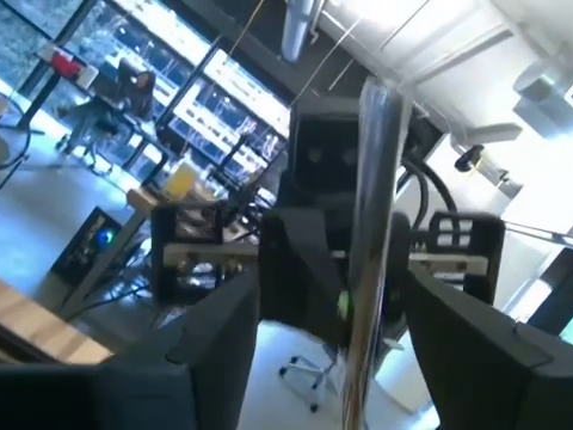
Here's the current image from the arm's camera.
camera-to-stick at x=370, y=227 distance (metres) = 0.10
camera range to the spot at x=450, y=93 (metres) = 3.98
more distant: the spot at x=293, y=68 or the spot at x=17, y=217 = spot at x=293, y=68
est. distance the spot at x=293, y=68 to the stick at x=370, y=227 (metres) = 4.56
